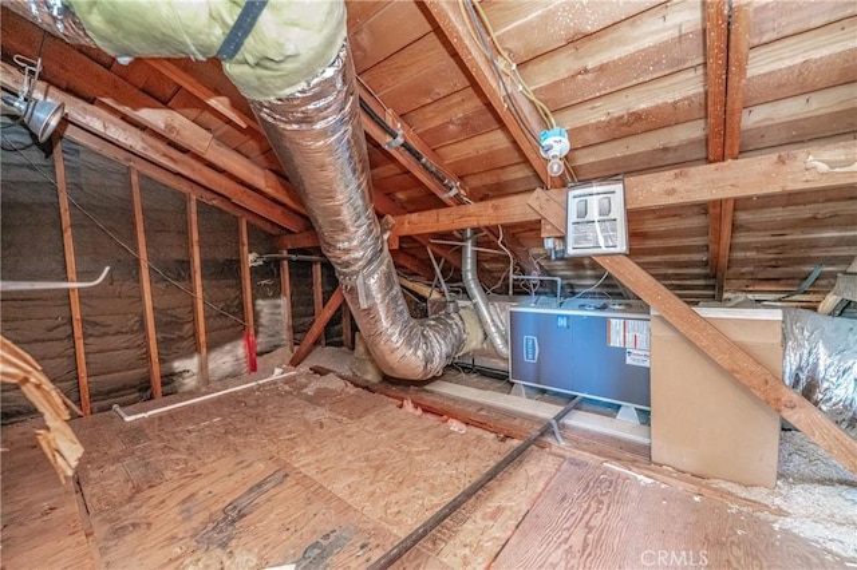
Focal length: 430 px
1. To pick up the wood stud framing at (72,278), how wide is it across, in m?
Best guess: 0.039 meters.
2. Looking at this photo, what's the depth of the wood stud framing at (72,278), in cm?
I'd estimate 212.5 centimeters.
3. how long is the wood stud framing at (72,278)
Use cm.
Maybe 136.3 centimeters.
